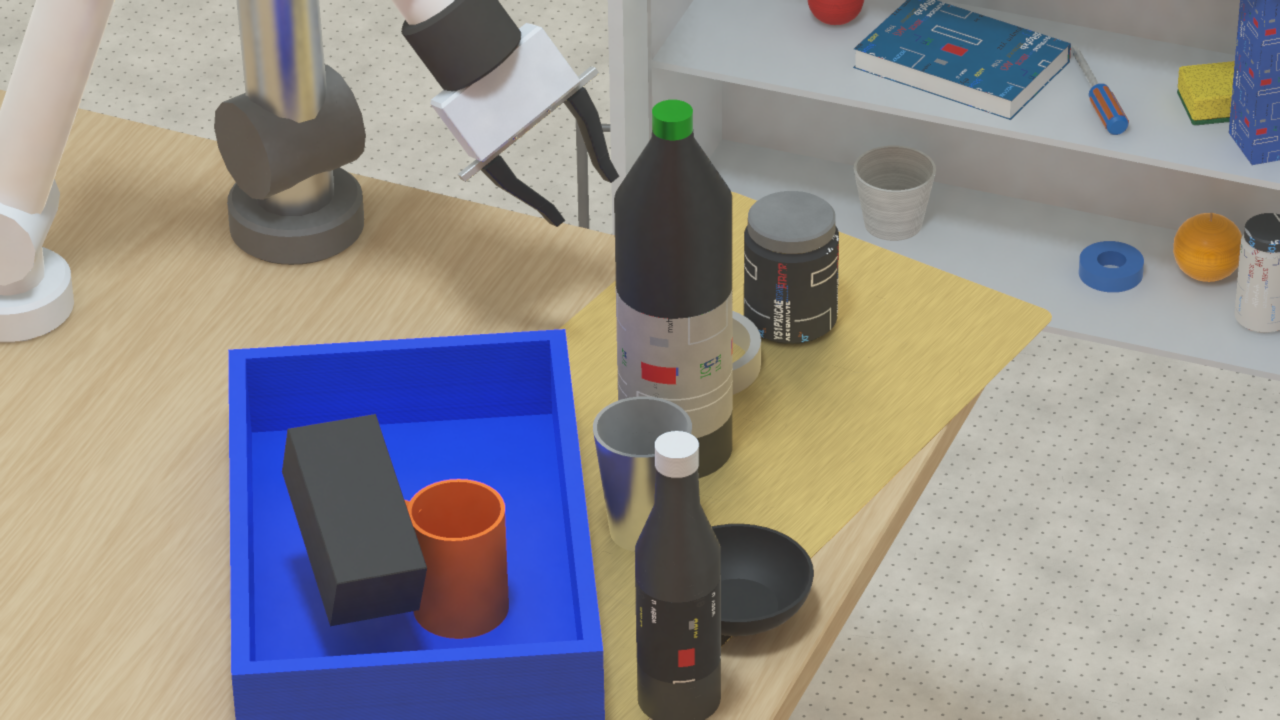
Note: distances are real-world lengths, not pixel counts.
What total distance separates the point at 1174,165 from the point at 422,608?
1.500 metres

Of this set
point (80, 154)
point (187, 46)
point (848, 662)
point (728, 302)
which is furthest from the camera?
point (187, 46)

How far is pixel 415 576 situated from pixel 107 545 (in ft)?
0.988

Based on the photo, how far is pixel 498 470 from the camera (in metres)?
3.201

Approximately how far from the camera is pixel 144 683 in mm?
3015

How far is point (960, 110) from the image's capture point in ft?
14.398

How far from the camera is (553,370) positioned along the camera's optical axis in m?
3.183

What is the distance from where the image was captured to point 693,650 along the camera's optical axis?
293.0cm

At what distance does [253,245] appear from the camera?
11.232 ft

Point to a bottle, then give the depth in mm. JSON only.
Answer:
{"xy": [678, 592], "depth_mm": 2896}

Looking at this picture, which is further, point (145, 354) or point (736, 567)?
point (145, 354)

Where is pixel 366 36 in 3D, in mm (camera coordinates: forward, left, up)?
(4982, 327, 386)

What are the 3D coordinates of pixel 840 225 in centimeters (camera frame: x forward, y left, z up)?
(464.2, -22.3, 15.0)

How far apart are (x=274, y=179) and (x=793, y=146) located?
4.802ft

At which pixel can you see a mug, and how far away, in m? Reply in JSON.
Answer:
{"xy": [461, 558], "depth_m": 2.999}

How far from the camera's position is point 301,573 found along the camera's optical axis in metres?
3.106

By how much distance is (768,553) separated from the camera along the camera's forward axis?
10.145 ft

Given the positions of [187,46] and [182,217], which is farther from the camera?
[187,46]

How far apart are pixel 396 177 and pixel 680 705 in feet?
6.124
